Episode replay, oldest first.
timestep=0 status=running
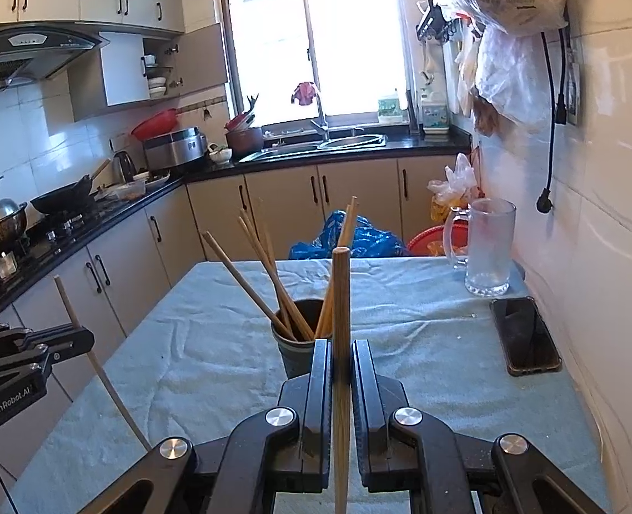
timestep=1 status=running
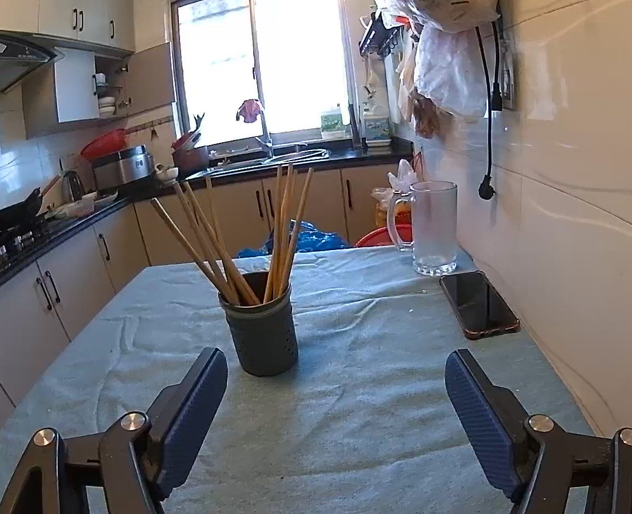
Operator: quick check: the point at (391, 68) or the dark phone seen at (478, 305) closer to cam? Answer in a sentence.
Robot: Of the point at (391, 68) and the dark phone seen at (478, 305), the camera is closer to the dark phone seen at (478, 305).
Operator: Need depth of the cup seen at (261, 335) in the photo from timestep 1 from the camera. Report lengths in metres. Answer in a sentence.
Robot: Looking through the camera, the cup seen at (261, 335) in the photo from timestep 1 is about 0.36m away.
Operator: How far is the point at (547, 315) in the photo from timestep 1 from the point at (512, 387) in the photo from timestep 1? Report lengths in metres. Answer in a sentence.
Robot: As the crow flies, the point at (547, 315) in the photo from timestep 1 to the point at (512, 387) in the photo from timestep 1 is 0.30m.
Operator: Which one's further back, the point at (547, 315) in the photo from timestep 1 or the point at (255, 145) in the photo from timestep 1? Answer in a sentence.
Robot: Of the pair the point at (547, 315) in the photo from timestep 1 and the point at (255, 145) in the photo from timestep 1, the one farther out is the point at (255, 145) in the photo from timestep 1.
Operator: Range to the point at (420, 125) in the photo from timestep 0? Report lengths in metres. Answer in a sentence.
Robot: The photo places the point at (420, 125) in the photo from timestep 0 at a depth of 1.75m.
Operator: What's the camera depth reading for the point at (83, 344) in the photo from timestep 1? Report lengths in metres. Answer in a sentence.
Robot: The photo places the point at (83, 344) in the photo from timestep 1 at a depth of 0.46m.
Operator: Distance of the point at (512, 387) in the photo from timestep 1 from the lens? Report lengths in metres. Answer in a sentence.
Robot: The range from the camera to the point at (512, 387) in the photo from timestep 1 is 0.30m.
